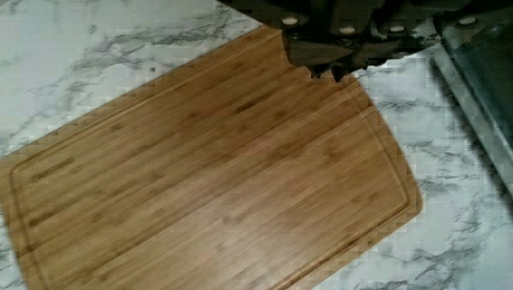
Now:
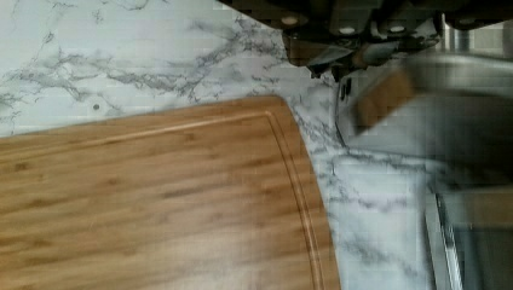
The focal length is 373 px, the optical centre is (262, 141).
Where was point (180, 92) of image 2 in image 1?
[214, 37]
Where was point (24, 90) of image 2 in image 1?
[88, 75]
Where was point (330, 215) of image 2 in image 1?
[364, 89]
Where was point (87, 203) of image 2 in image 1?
[180, 136]
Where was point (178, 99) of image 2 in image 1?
[214, 43]
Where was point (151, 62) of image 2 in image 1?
[182, 22]
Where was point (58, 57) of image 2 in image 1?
[106, 41]
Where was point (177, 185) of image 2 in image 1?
[242, 101]
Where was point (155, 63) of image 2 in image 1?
[185, 22]
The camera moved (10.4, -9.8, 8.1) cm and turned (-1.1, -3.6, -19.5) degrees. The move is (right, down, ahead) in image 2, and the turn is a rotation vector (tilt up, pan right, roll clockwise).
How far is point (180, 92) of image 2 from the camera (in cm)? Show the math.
Same point in image 1: (214, 37)
Lens distortion: small
Corrected for the turn = (214, 37) rotated by (1.1, 3.6, 19.5) degrees = (276, 24)
Parallax in x = 276 - 180 = 96 px
Pixels from centre = 276 - 262 = 14 px
Depth = (focal length * move right - pixels from centre * move ahead) / parallax = (373 * 10.4 - 14 * 8.1) / 96 = (3879.2 - 113.4) / 96 = 3765.8 / 96 = 39.2 cm
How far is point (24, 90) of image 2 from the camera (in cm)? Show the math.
Same point in image 1: (88, 75)
Lens distortion: small
Corrected for the turn = (88, 75) rotated by (1.1, 3.6, 19.5) degrees = (147, 20)
Parallax in x = 147 - 24 = 123 px
Pixels from centre = 147 - 262 = -115 px
Depth = (focal length * move right - pixels from centre * move ahead) / parallax = (373 * 10.4 - (-115) * 8.1) / 123 = (3879.2 - (-931.5)) / 123 = 4810.7 / 123 = 39.1 cm
